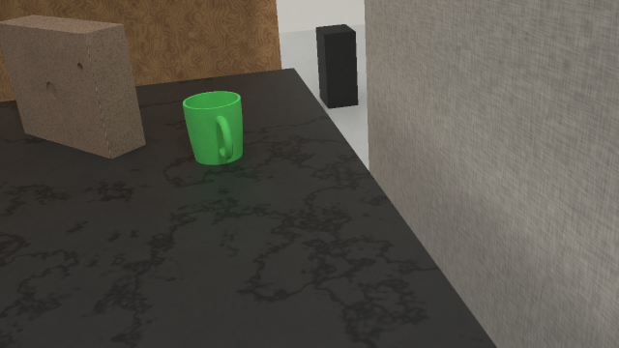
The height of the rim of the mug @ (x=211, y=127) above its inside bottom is 0.074m.
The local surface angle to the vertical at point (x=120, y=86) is 0°.
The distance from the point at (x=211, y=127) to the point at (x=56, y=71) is 0.242m.
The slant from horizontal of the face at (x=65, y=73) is 90°.
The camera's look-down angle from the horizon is 24°.
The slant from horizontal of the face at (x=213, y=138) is 85°.
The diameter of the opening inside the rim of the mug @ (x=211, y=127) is 0.067m.
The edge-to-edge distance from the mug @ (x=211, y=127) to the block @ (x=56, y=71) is 0.088m.
